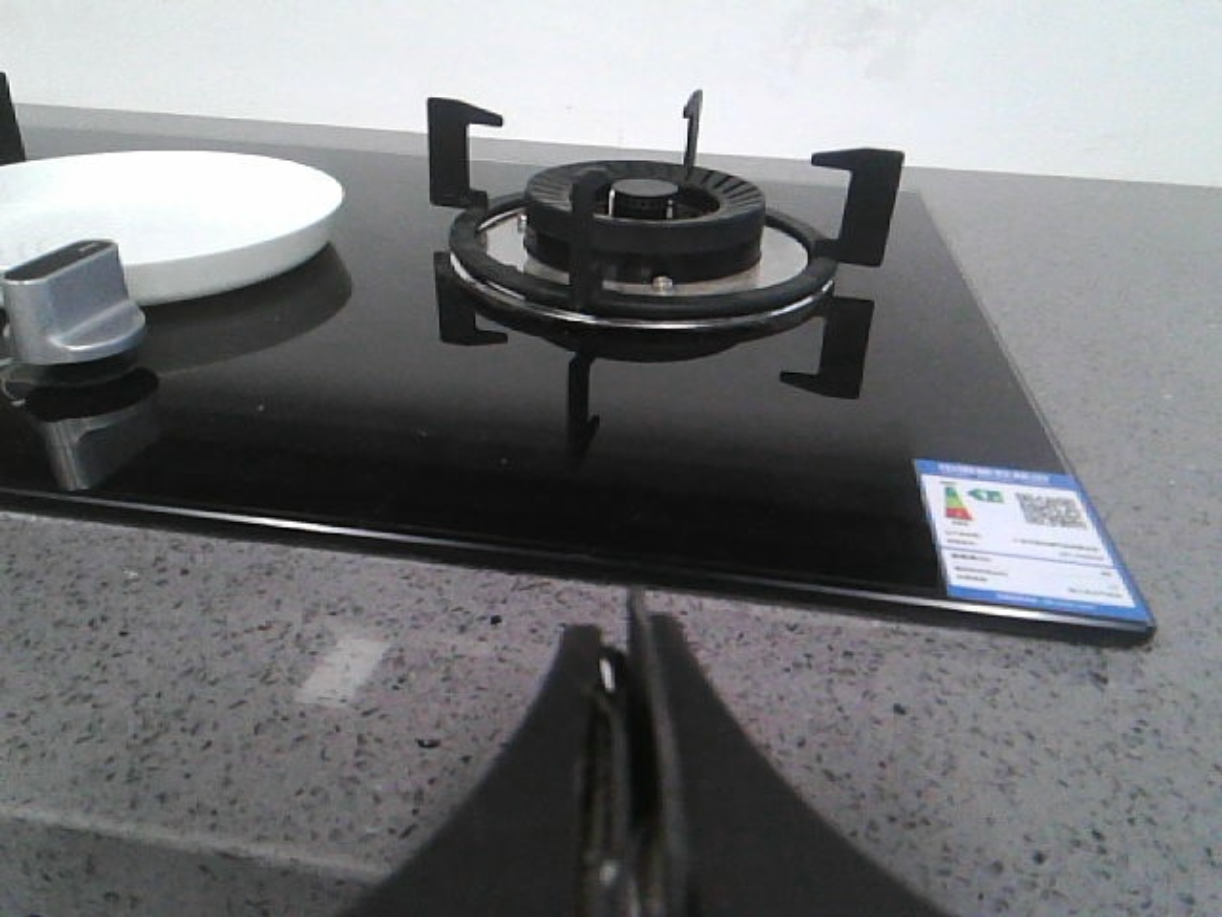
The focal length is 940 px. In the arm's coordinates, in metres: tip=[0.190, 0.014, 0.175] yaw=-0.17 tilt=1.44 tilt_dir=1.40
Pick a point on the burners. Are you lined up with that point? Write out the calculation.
Burners: pixel (640, 237)
Going straight down, the gripper lands: below the picture
Gap right in the picture ≈ 0.009 m
Gap up in the picture ≈ 0.289 m
Picture right, in the arm's axes = (cos(yaw), sin(yaw)) = (cos(-0.17), sin(-0.17)) = (0.986, -0.169)
Picture up, in the arm's axes = (-sin(yaw), cos(yaw)) = (0.169, 0.986)
Move = gap right × picture right + gap up × picture up = 0.009 × (0.986, -0.169) + 0.289 × (0.169, 0.986) = (0.058, 0.283) m
New position = tip + move = (0.190, 0.014) + (0.058, 0.283) = (0.248, 0.297) m
Distance to move = √(0.058² + 0.283²) = 0.289 m
Lined up (within 0.02 m)? 0.289 ≥ 0.02, so no
